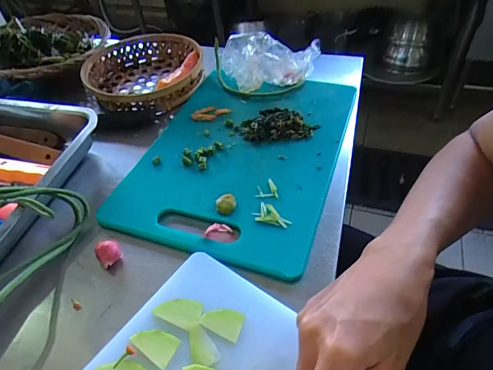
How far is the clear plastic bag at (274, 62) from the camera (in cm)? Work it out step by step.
Endpoints: (217, 53), (320, 53)
Real size ≈ 16.4 cm
Size in the image = 320 − 217 = 103 px
Focal length ≈ 370 px
Depth = focal length × real size / size in the image = 370 × 16.4 / 103 = 58.9 cm
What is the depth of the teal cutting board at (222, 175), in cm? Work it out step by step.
Endpoints: (103, 201), (307, 261)
Real size ≈ 29.3 cm
Size in the image = √((307 − 103)² + (261 − 201)²) = 213 px
Depth = focal length × real size / size in the image = 370 × 29.3 / 213 = 50.9 cm
